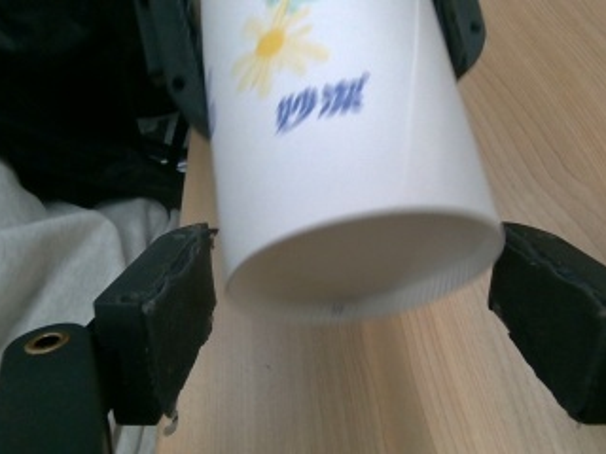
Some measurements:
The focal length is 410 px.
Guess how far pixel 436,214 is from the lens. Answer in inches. 2.7 in.
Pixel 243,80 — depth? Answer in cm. 8.1 cm.
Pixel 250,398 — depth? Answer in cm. 21.1 cm.
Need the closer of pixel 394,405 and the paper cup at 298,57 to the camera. The paper cup at 298,57.
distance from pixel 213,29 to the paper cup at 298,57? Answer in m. 0.028 m.
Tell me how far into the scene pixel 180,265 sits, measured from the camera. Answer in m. 0.079 m.
